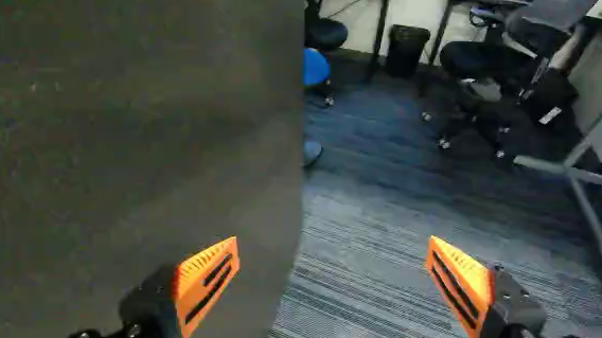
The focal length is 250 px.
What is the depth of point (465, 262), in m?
0.146
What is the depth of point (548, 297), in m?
1.016
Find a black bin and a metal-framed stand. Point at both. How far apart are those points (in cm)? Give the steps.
Black bin: at (406, 49), depth ≈ 238.7 cm
Metal-framed stand: at (582, 177), depth ≈ 146.6 cm
Difference across the image ≈ 146.3 cm
Depth difference = 238.7 − 146.6 = 92.1 cm
Total distance = √(difference across the image² + depth difference²) = √(146.3² + 92.1²) = 172.9 cm
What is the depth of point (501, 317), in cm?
11.0
